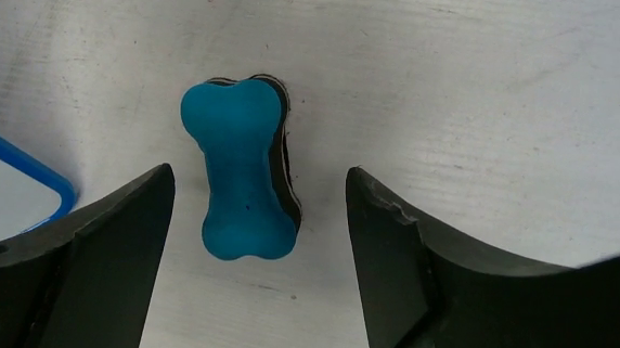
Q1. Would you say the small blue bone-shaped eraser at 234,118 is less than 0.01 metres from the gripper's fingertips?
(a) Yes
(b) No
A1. b

